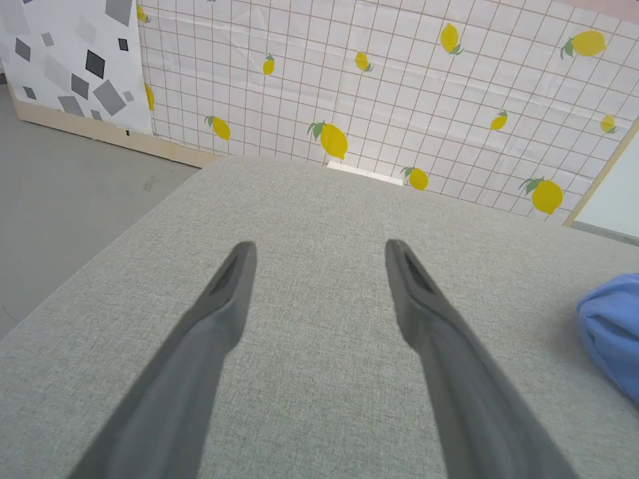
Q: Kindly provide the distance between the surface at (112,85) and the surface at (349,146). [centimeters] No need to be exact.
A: Approx. 76 cm
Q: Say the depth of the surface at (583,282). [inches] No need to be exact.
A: Approx. 12 in
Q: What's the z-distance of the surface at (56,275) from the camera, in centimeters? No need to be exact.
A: Approx. 68 cm
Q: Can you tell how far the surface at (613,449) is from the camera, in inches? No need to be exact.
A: Approx. 7 in
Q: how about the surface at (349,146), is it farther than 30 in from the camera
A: Yes
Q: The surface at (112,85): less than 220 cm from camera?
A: Yes
